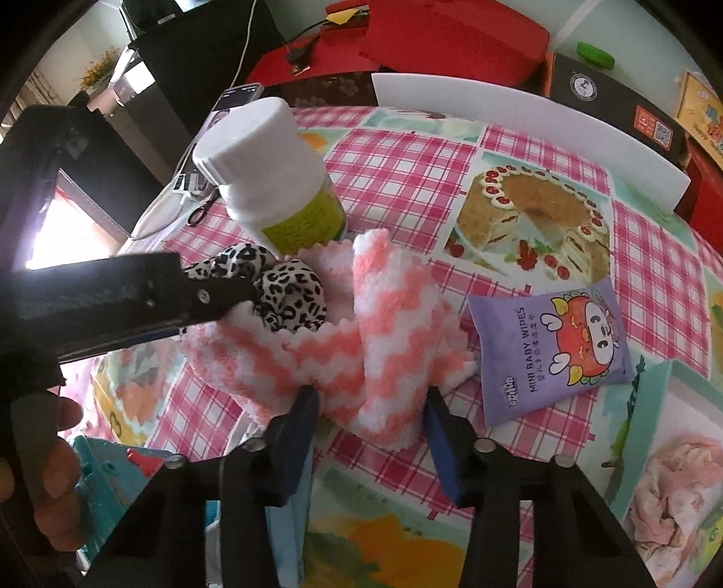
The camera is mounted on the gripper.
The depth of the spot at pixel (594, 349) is 10 centimetres.
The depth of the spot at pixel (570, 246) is 14 centimetres.
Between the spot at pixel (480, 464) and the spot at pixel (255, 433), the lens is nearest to the spot at pixel (480, 464).
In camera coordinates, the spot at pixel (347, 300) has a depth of 14 centimetres.
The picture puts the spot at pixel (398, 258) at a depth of 10 centimetres.
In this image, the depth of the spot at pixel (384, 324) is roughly 10 centimetres.
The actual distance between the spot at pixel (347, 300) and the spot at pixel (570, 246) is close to 15 centimetres.
